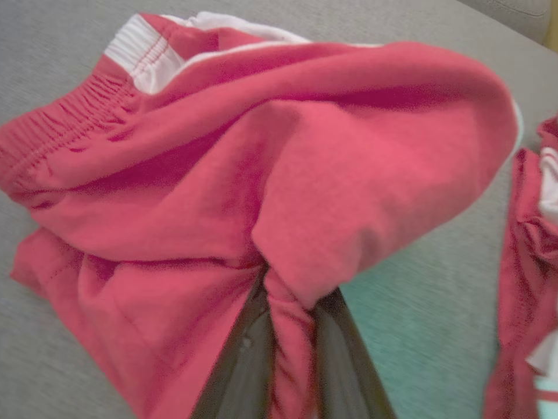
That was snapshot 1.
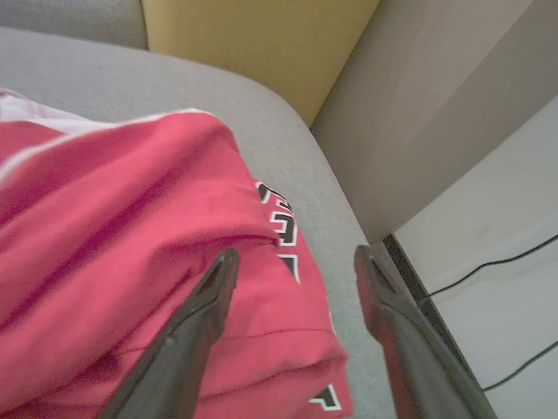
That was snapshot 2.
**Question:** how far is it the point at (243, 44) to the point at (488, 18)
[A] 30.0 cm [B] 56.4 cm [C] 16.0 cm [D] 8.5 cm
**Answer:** A

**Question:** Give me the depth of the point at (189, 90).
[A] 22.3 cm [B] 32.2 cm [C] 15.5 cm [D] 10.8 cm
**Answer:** B

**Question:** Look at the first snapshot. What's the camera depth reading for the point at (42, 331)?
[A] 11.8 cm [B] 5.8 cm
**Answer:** A

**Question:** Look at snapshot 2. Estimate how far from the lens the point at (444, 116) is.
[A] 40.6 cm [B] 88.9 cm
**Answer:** A

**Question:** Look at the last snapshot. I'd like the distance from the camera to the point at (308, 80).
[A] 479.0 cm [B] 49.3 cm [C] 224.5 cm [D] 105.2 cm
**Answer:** B

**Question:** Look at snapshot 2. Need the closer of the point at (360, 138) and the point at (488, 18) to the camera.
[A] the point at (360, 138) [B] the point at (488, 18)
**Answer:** B

